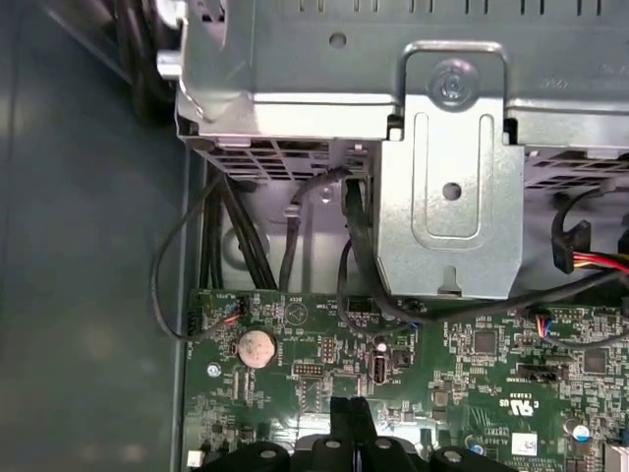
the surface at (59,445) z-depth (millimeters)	117
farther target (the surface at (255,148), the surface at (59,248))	surface at (255,148)
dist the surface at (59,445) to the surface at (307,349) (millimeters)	120
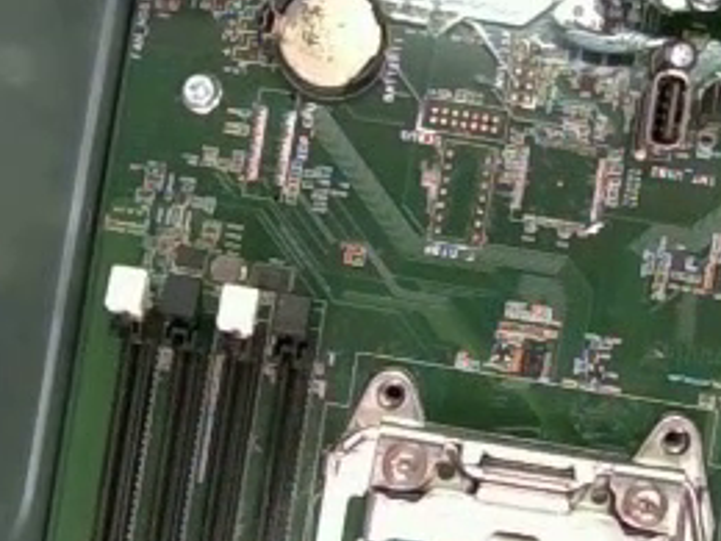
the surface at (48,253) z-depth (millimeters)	207
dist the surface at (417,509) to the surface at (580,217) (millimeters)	64
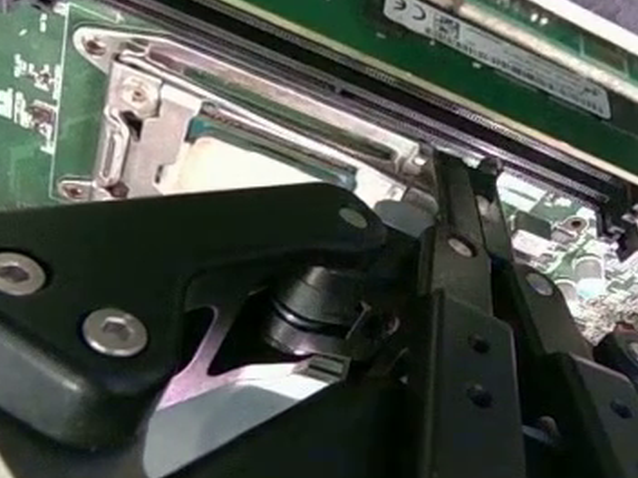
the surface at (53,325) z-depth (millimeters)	72
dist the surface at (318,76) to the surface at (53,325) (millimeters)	99
